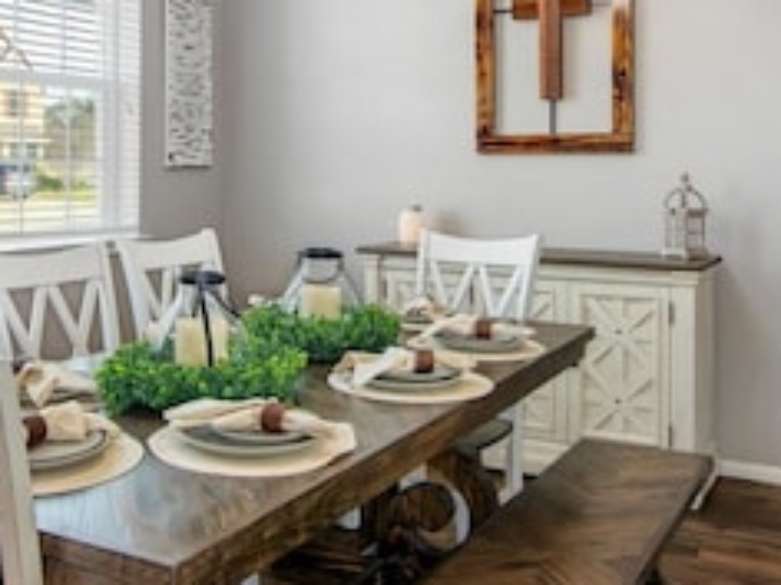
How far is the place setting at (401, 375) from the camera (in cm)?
218.8
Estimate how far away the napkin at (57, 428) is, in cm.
170.2
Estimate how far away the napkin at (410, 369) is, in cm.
223.8
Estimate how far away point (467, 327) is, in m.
2.656
